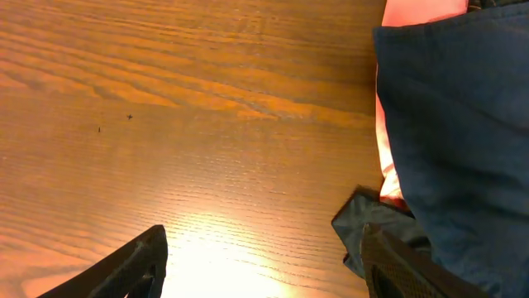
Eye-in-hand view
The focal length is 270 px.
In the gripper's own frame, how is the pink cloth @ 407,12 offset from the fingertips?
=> right 14.7 centimeters, up 8.4 centimeters, forward 23.5 centimeters
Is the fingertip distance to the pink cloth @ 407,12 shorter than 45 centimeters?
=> yep
